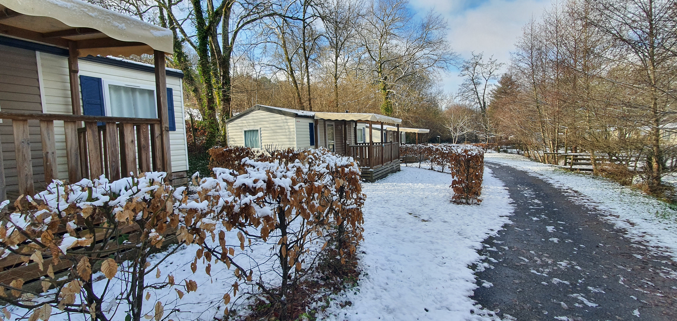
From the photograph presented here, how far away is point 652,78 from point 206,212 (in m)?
10.9

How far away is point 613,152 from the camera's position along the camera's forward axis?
10188 millimetres

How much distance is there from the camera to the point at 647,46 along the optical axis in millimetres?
7266

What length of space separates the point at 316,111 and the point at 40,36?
17066 mm

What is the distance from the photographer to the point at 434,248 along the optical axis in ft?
14.0

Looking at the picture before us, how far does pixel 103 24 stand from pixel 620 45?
39.1 ft

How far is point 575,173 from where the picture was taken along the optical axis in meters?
12.6

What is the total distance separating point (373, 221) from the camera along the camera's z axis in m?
5.38

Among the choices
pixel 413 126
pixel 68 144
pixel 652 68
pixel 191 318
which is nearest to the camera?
pixel 191 318

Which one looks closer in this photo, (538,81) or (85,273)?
(85,273)

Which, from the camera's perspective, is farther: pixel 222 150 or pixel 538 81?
pixel 538 81

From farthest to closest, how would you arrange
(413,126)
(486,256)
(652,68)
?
(413,126) → (652,68) → (486,256)

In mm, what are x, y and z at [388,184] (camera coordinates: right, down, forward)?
(1801, 849, 9844)

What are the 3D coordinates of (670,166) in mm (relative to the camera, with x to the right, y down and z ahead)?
(9486, 158, 7871)

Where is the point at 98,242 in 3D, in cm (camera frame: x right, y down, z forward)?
(-259, 88, 296)

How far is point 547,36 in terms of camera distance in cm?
1559

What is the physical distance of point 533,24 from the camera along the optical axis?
17.4 m

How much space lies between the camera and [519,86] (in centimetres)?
2066

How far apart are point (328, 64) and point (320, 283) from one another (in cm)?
2284

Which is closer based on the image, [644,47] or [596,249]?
[596,249]

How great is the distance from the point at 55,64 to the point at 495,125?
36.0 meters

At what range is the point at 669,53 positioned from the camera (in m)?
6.54

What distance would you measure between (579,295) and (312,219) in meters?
3.14
